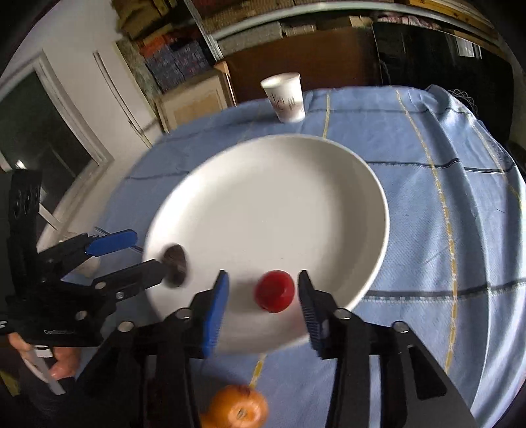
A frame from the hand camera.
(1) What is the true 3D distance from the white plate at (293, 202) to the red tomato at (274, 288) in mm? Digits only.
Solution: 110
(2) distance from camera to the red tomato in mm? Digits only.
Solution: 137
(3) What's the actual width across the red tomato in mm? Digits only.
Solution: 27
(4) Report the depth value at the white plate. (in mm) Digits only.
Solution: 219
